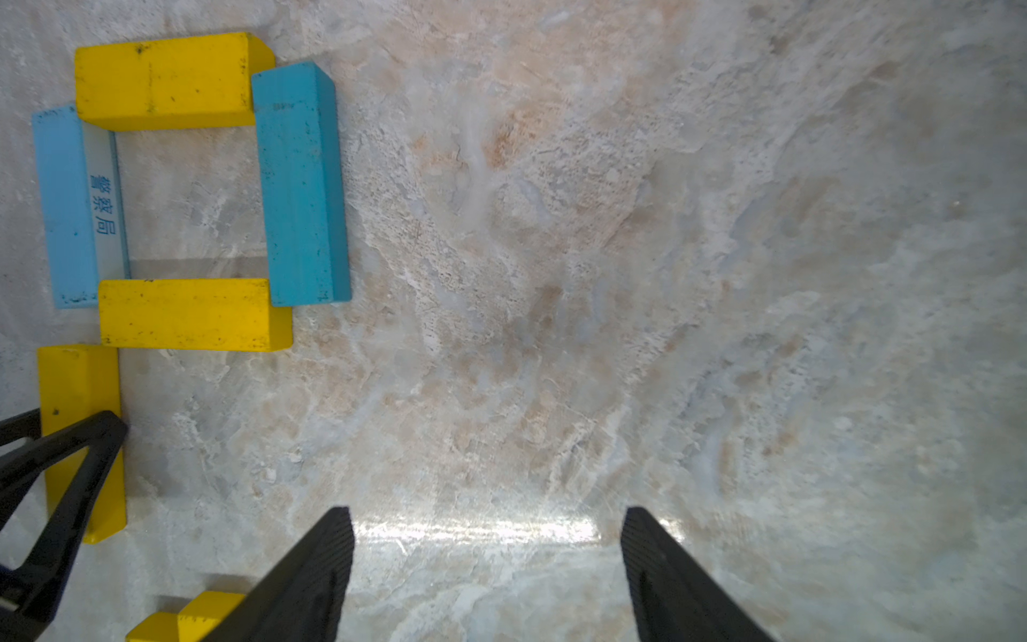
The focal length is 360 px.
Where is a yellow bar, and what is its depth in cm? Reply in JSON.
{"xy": [173, 313], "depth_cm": 16.1}
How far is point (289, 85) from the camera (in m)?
0.14
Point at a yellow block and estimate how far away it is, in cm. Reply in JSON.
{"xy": [176, 83], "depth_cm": 15.4}
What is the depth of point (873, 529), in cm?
13.1
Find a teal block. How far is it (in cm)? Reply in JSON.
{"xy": [294, 92], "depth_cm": 14.5}
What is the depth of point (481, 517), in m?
0.16
